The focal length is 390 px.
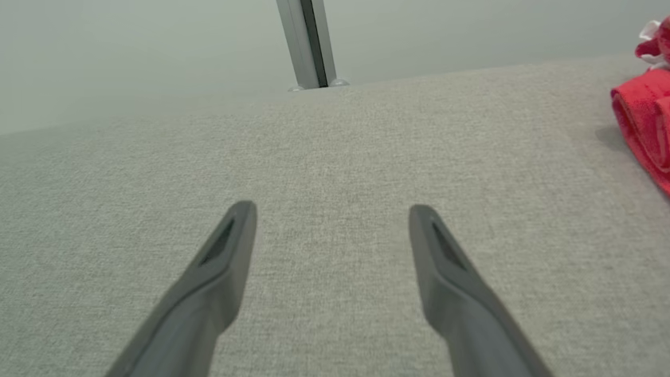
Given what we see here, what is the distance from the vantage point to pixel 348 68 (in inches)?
26.27

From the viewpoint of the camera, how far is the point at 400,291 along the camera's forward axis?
6.84 inches

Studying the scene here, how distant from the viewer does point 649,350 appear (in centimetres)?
13.8

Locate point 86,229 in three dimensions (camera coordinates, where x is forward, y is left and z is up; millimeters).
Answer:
(256, 164, -27)

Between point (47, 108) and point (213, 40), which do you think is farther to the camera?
point (47, 108)

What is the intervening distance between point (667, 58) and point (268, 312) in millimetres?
276

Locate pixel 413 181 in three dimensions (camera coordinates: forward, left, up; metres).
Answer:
(0.232, -0.046, 0.005)

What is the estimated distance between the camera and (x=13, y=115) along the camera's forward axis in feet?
2.527

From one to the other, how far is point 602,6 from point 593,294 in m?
0.589

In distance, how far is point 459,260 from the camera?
86 millimetres

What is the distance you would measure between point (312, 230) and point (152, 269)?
0.090 metres

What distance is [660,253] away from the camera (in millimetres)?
167

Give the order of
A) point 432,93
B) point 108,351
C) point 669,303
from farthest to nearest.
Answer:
point 432,93 → point 108,351 → point 669,303

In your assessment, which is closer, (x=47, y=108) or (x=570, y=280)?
(x=570, y=280)

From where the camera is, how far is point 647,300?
0.499 feet

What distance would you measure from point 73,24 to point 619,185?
0.789 meters

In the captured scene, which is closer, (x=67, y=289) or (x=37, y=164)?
(x=67, y=289)

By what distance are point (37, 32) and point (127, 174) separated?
0.560 metres

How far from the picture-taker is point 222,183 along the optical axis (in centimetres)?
26.6

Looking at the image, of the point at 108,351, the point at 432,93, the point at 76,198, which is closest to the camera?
the point at 108,351

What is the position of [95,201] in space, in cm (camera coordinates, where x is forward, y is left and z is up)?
(28.3, 17.4, -0.9)

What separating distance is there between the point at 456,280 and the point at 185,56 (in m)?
0.699

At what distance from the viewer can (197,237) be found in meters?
0.226
